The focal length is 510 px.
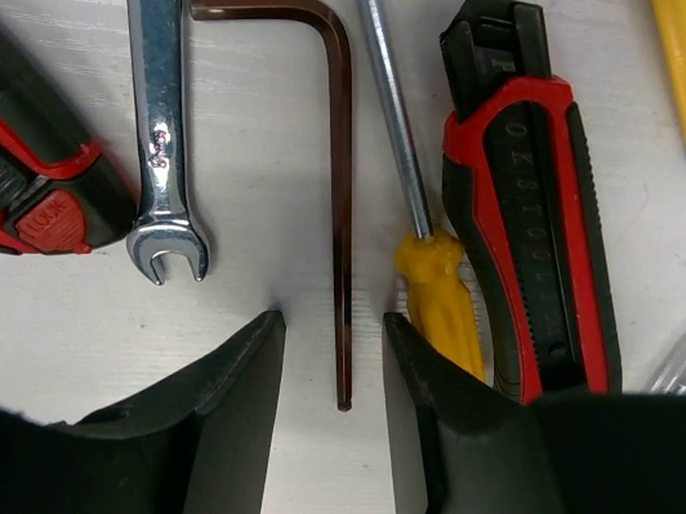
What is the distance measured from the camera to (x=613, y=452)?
0.104ft

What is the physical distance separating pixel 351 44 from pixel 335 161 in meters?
0.03

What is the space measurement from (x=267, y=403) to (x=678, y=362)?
14.0 centimetres

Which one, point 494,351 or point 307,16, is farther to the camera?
point 494,351

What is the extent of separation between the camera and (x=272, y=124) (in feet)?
0.37

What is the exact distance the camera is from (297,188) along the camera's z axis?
124 millimetres

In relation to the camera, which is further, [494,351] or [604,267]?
[494,351]

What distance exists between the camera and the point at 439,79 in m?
0.11

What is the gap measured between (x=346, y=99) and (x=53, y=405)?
0.14 m

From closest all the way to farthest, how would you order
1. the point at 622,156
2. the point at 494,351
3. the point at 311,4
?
the point at 311,4 → the point at 622,156 → the point at 494,351

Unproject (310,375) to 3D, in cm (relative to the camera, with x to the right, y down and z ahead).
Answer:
(-1.0, 3.8, 16.2)

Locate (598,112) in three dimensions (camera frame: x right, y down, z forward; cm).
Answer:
(6.0, -3.4, 11.6)

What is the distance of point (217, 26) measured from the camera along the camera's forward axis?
0.335ft

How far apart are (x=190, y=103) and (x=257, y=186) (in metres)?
0.02

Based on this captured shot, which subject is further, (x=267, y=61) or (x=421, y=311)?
(x=421, y=311)

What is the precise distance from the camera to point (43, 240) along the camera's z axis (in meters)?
0.11

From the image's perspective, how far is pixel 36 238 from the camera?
0.11 m

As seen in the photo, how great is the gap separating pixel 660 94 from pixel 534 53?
4.1cm

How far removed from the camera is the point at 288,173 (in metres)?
0.12

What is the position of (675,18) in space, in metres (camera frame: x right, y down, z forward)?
(0.066, -0.047, 0.099)

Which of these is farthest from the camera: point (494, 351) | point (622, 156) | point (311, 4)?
point (494, 351)

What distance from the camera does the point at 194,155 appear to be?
11.7 centimetres

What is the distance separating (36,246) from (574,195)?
0.12 meters
